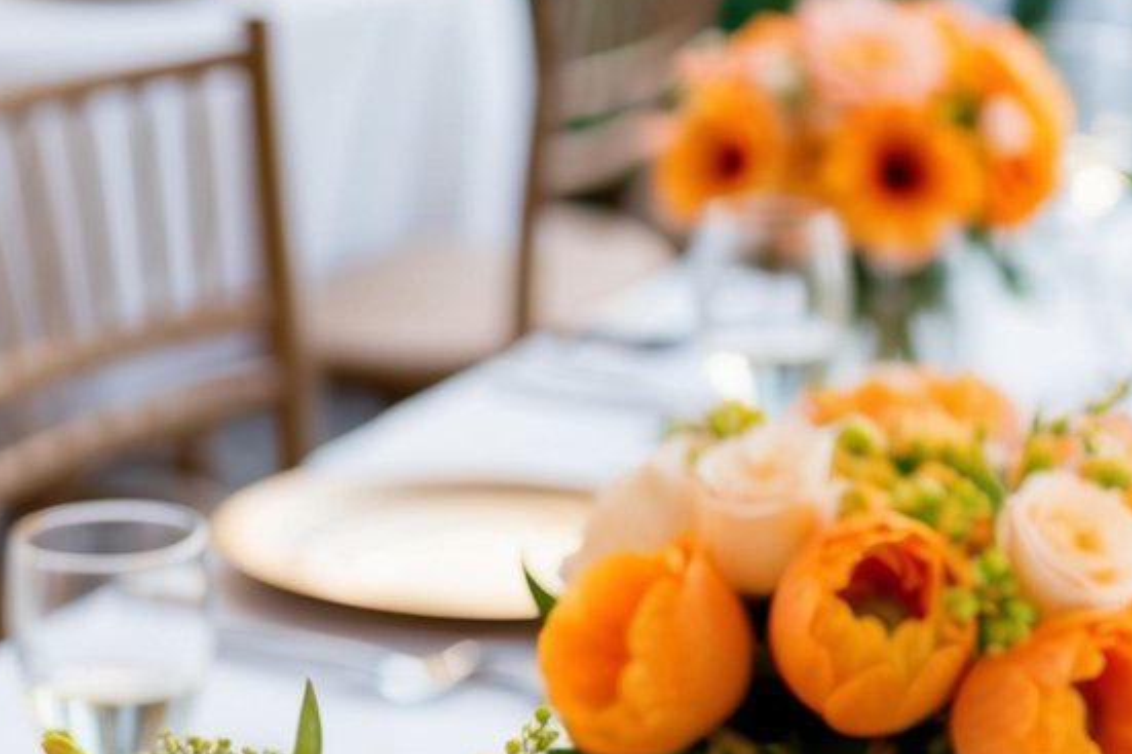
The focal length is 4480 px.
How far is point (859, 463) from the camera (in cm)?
146.7
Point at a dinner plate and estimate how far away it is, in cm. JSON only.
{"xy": [403, 541], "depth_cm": 208.8}
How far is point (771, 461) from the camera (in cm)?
145.0
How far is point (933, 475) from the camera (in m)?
1.456
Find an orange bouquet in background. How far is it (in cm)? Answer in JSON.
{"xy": [923, 646], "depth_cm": 141.5}
